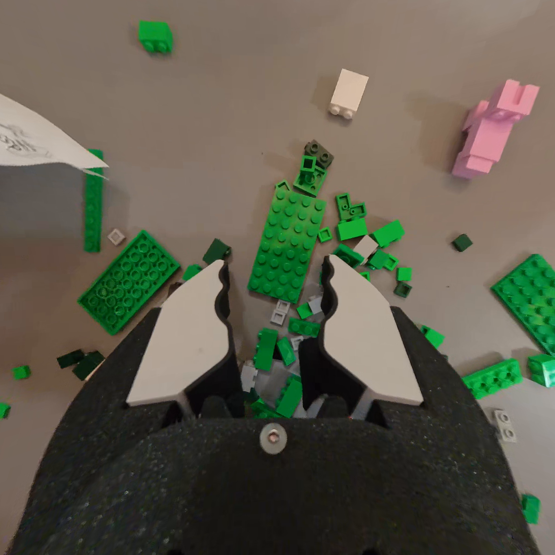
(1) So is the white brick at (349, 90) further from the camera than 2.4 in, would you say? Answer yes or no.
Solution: Yes
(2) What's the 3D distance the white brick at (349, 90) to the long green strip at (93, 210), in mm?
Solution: It comes to 172 mm.
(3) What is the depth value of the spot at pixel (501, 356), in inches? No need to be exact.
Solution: 6 in, roughly.
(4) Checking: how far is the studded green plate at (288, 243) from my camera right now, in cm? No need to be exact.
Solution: I'd estimate 14 cm.
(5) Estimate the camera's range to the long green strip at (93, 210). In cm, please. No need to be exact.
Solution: It's 15 cm away.
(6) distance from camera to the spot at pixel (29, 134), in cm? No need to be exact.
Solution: The depth is 11 cm.
